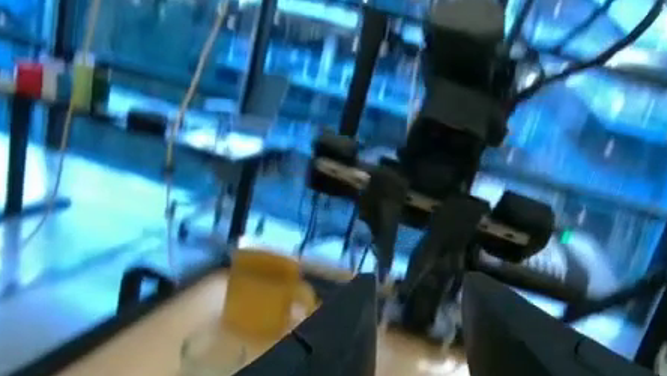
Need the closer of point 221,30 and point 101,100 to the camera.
Point 101,100
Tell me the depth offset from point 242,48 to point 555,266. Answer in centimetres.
-263 cm
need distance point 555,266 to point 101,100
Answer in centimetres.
217 cm
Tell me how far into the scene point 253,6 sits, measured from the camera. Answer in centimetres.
368 cm
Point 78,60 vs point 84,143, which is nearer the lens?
Point 78,60
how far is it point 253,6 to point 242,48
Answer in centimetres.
31 cm
